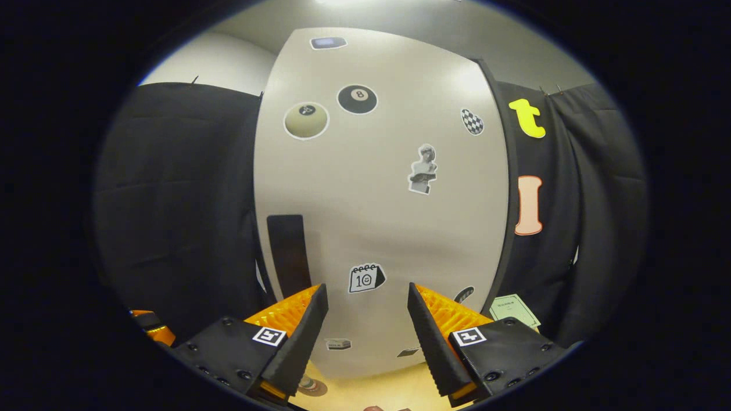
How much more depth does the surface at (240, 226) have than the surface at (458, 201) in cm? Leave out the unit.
68.0
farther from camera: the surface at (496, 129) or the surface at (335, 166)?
surface at (496, 129)
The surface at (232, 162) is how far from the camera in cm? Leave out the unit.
82.6
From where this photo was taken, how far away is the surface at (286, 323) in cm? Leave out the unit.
7.9
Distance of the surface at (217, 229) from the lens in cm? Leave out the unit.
75.5
